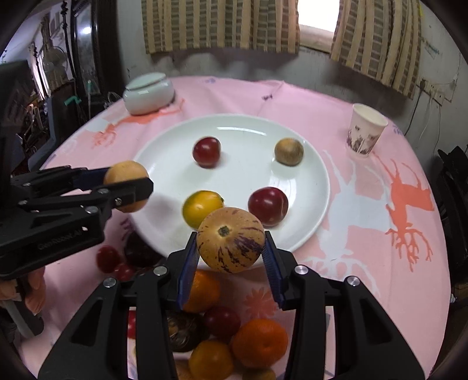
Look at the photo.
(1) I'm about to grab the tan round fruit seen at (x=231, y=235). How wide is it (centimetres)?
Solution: 3.9 centimetres, roughly.
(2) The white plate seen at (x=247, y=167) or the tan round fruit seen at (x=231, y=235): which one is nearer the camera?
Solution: The tan round fruit is the nearer one.
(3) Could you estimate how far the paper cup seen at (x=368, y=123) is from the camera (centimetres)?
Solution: Roughly 21.2 centimetres from the viewpoint.
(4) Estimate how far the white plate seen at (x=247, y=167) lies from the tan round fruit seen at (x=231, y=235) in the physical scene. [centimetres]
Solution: 16.6 centimetres or so.
